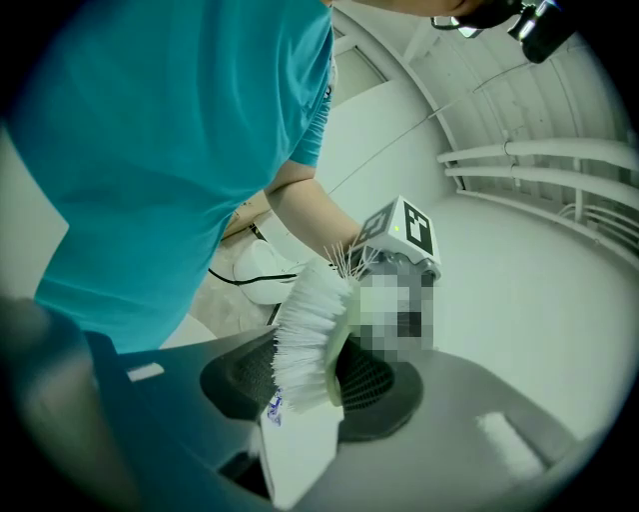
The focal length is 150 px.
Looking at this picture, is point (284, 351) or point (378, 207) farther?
point (378, 207)

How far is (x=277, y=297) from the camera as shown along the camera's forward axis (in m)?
1.335

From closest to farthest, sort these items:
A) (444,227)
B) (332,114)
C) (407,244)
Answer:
(407,244)
(444,227)
(332,114)

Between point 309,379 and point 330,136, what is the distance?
1.920m

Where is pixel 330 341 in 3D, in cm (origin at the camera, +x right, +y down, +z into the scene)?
(0.9, 5.5, 8.6)

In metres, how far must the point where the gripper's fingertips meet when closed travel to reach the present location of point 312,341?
0.022

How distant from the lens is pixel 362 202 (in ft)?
5.442

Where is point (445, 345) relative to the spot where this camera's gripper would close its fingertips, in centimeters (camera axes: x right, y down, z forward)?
(58.3, 35.7, 38.1)

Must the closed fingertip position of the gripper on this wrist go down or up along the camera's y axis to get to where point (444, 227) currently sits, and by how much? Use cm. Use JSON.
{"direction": "up", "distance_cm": 28.9}

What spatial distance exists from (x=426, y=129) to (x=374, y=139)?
67.1 centimetres

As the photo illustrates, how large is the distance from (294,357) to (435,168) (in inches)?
86.80

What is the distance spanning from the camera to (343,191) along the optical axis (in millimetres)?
1642

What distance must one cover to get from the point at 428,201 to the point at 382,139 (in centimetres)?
91.0

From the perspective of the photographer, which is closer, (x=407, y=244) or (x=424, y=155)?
(x=407, y=244)

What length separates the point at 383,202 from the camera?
1625 mm

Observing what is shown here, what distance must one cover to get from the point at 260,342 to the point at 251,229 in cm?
209.5

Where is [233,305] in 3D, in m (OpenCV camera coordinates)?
(-0.776, 0.482, 1.256)

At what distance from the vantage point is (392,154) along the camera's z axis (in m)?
1.403

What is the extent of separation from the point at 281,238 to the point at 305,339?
1.957m

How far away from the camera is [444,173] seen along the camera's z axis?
137.1cm

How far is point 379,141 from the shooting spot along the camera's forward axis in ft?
4.488

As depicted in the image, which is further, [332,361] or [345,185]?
[345,185]

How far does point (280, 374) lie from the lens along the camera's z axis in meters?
0.080

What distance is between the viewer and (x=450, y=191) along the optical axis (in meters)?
1.439

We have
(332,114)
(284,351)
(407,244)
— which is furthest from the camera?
(332,114)

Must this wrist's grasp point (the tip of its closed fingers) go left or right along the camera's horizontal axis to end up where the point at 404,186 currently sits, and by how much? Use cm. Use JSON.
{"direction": "right", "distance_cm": 102.9}

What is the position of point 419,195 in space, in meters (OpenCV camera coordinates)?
(1.230, -0.694, 1.530)
